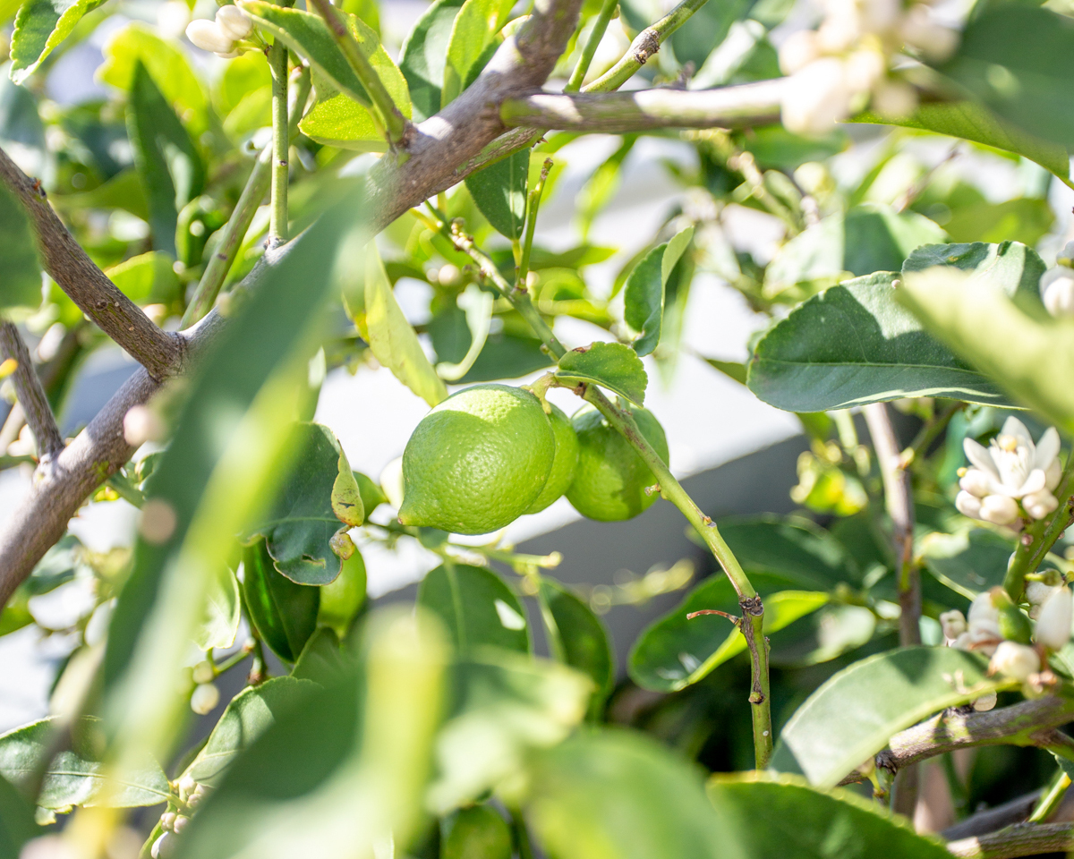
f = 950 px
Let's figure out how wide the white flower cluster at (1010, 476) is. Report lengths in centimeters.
The white flower cluster at (1010, 476) is approximately 3.6 centimeters in width.
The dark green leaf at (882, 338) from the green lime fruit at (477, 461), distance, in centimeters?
The direct distance between the dark green leaf at (882, 338) and the green lime fruit at (477, 461) works out to 13.1 centimeters.
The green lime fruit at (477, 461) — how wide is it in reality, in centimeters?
A gripper closing on the green lime fruit at (477, 461) needs an opening of about 4.0 centimeters.
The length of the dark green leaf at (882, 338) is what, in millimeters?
The length of the dark green leaf at (882, 338) is about 97 millimeters.
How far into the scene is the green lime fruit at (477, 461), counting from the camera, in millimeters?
The estimated depth of the green lime fruit at (477, 461) from the camera is 271 millimeters.
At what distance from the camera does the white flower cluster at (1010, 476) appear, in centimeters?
Measured from the camera, the white flower cluster at (1010, 476) is 28.3 centimeters away.
